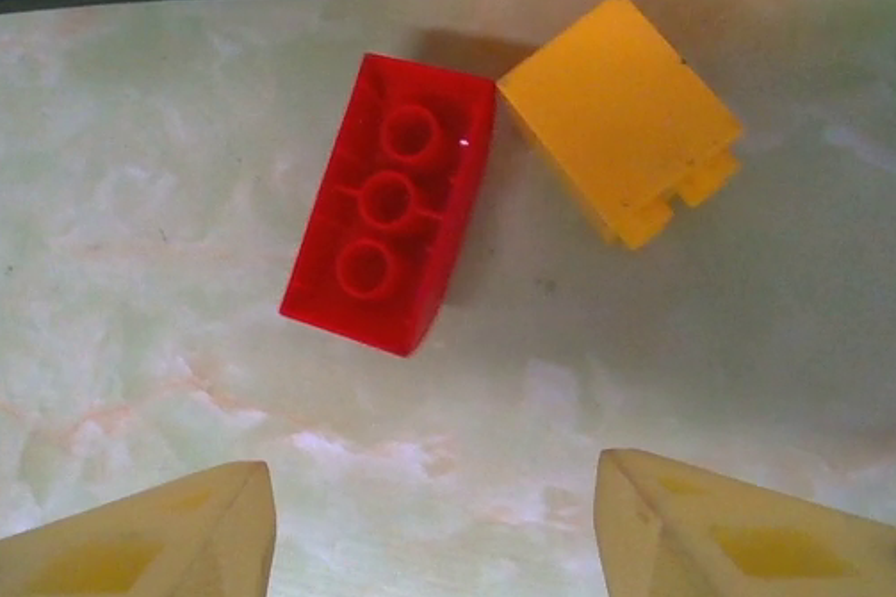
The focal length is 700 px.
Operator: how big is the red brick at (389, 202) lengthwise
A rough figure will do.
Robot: Lengthwise, the red brick at (389, 202) comes in at around 6 centimeters.
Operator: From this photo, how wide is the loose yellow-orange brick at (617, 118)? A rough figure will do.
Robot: In reality, the loose yellow-orange brick at (617, 118) is 3 centimeters wide.
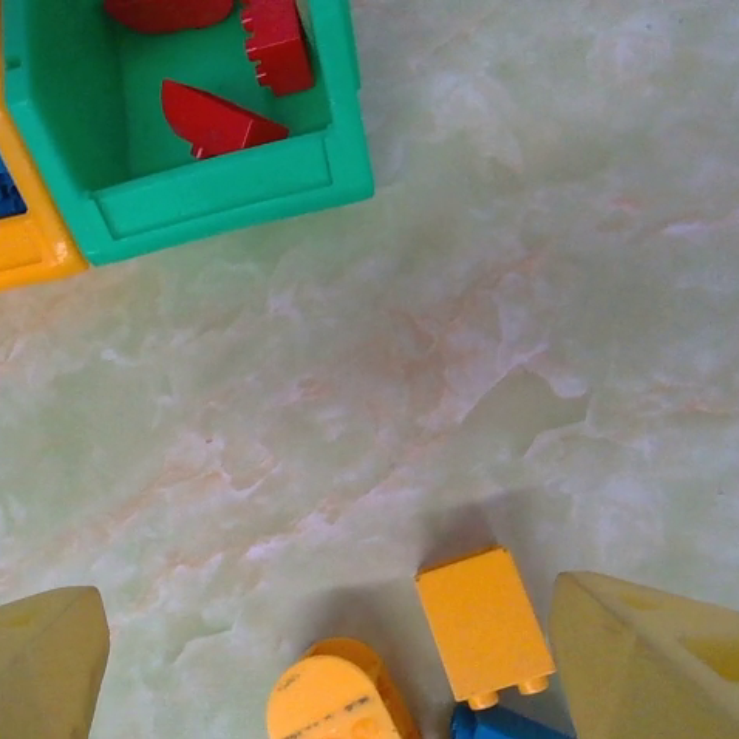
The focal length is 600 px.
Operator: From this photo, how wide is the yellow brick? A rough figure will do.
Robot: In reality, the yellow brick is 3 centimeters wide.
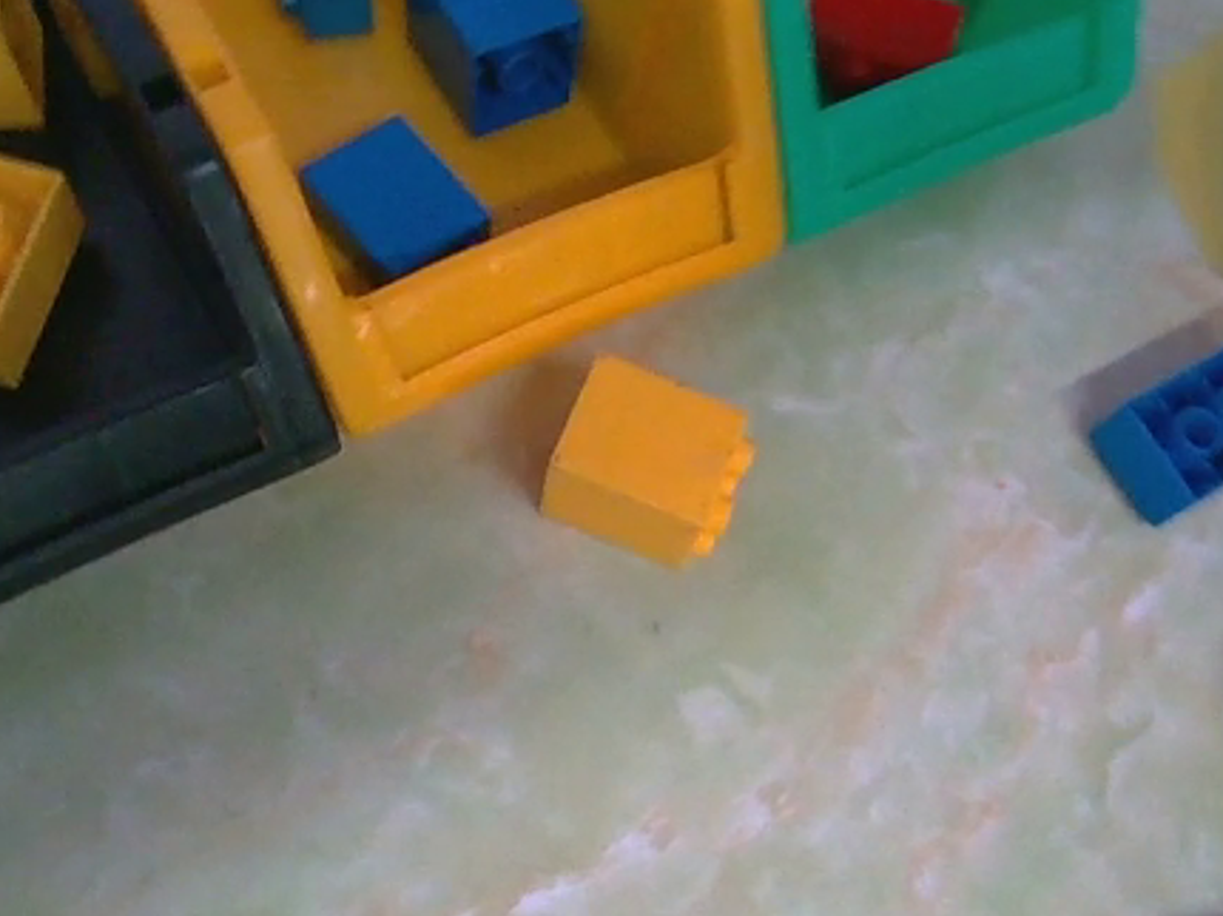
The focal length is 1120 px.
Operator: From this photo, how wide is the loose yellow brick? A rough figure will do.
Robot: In reality, the loose yellow brick is 4 centimeters wide.
